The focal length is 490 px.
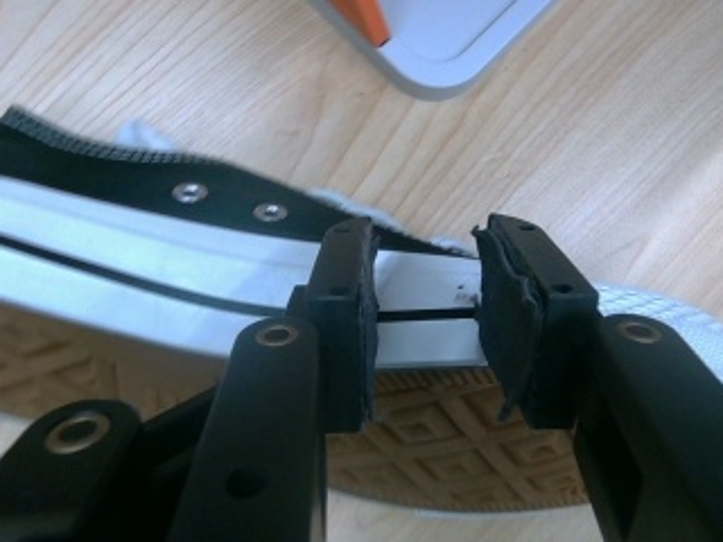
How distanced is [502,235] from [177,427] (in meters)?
0.072

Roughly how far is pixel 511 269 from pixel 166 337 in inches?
3.01

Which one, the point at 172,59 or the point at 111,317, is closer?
the point at 111,317

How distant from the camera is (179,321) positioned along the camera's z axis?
11.6cm

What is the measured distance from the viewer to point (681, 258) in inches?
7.27

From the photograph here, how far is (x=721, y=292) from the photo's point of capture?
0.184 metres

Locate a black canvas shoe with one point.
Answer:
(89,242)

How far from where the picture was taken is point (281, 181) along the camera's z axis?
7.13 inches

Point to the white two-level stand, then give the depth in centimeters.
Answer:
(450,44), 18.1 centimeters

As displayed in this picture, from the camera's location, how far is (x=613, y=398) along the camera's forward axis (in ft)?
0.220

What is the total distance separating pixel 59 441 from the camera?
6.1 centimetres

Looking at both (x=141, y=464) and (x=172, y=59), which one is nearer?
(x=141, y=464)

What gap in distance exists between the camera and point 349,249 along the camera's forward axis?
0.321 feet

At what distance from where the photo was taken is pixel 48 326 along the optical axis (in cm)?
11.6

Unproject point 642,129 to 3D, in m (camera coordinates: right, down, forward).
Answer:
(0.112, -0.056, 0.187)

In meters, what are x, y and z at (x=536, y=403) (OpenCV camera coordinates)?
(0.031, 0.023, 0.085)

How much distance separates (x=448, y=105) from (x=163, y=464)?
0.522 feet

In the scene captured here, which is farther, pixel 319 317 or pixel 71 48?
pixel 71 48

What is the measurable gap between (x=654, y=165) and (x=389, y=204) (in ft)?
0.351
